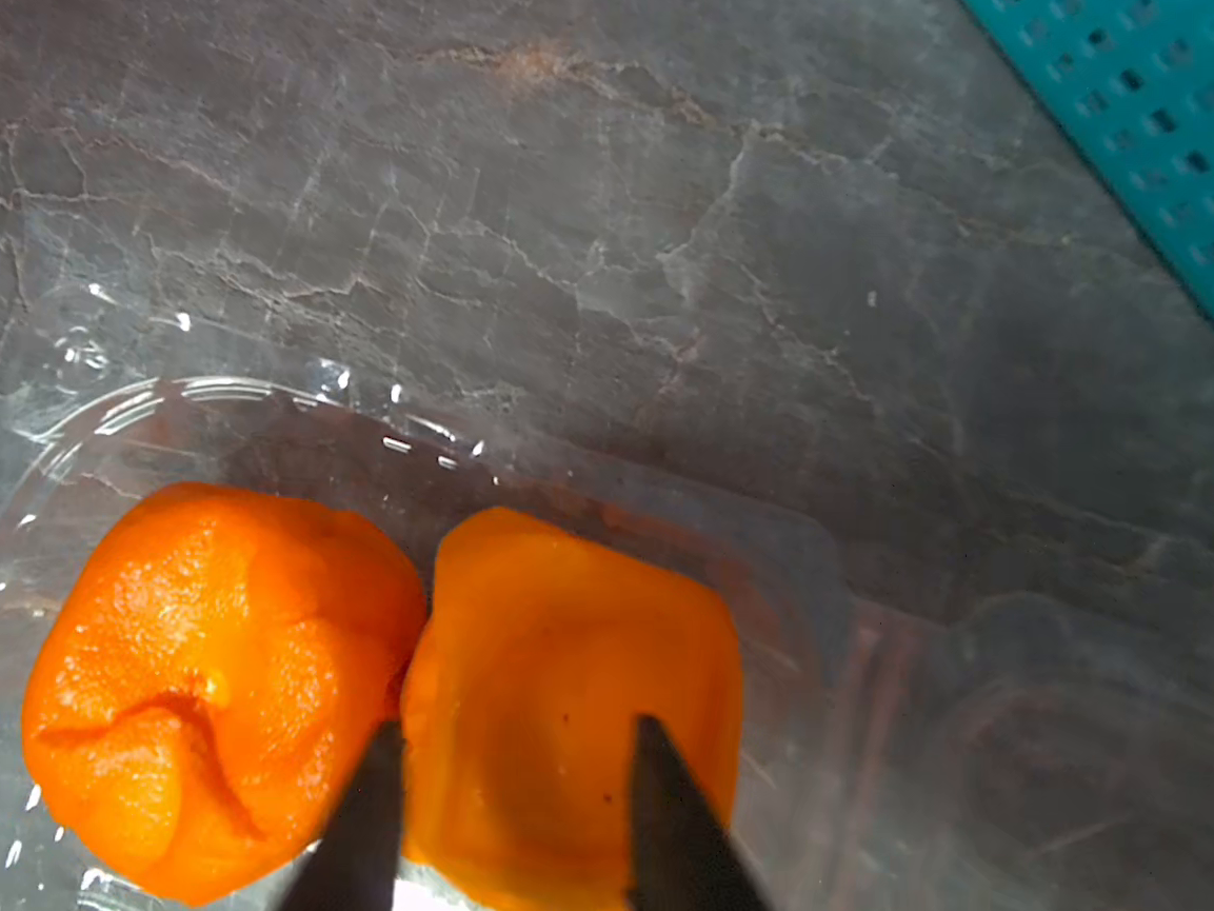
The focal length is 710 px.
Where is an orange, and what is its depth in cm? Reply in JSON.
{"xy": [571, 641], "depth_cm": 11.8}
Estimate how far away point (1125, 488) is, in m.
0.178
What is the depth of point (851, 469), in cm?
18.0
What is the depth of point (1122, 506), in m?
0.178
